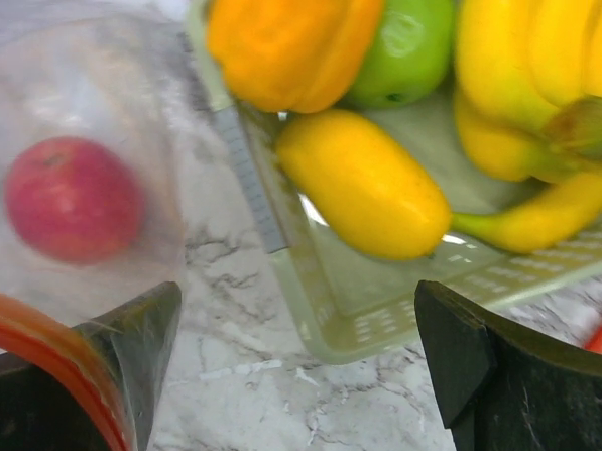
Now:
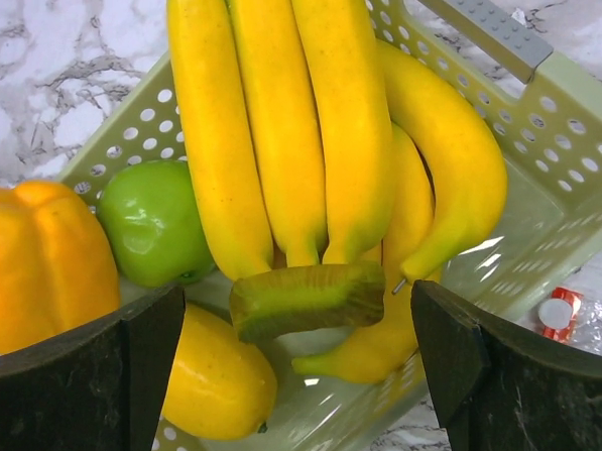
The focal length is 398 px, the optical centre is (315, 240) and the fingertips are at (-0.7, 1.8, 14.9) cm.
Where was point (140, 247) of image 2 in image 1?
[398, 45]
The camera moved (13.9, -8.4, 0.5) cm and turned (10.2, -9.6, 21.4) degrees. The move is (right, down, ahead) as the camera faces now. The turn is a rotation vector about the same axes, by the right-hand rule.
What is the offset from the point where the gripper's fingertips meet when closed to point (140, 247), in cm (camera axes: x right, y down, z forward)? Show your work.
In image 1: (398, 45)
Lens distortion: small
With the camera's turn undone = (398, 45) rotated by (-10.2, 9.6, -21.4) degrees = (398, 93)
Disparity in x = 398 - 140 = 258 px
Pixels from centre = 398 - 315 = 83 px
Depth = (focal length · move right - pixels from centre · move ahead) / disparity = (398 · 13.9 - 83 · 0.5) / 258 = (5532.2 - 41.5) / 258 = 5490.7 / 258 = 21.3 cm
Right of the camera = (x - centre x) · depth / focal length = (140 - 315) · 21.3 / 398 = -9.4 cm
Down from the camera = (y - centre y) · depth / focal length = (247 - 240) · 21.3 / 398 = 0.4 cm
Offset = (right, down, depth) - fingertips = (-9.4, 0.4, 21.3) - (-0.7, 1.8, 14.9) = (-8.7, -1.4, 6.4) cm
Between the fingers? no
